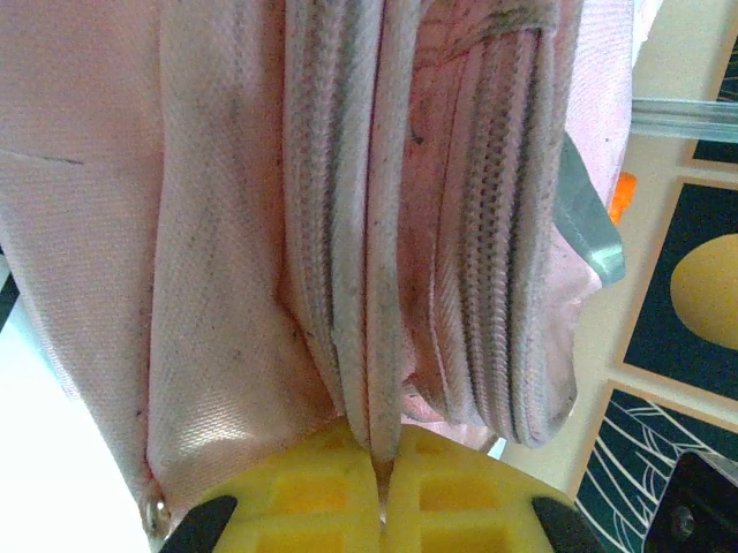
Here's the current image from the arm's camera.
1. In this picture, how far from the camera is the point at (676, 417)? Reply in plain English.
The estimated depth of the point at (676, 417) from the camera is 65.4 cm.
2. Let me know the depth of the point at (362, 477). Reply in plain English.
The estimated depth of the point at (362, 477) from the camera is 6.9 cm.
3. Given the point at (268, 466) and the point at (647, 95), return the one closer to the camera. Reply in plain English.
In the comparison between the point at (268, 466) and the point at (647, 95), the closer to the camera is the point at (268, 466).
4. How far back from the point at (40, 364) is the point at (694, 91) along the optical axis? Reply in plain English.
From the viewpoint, the point at (694, 91) is farther than the point at (40, 364) by approximately 58.3 cm.
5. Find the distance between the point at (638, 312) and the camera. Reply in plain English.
From the lens, the point at (638, 312) is about 70.7 cm away.
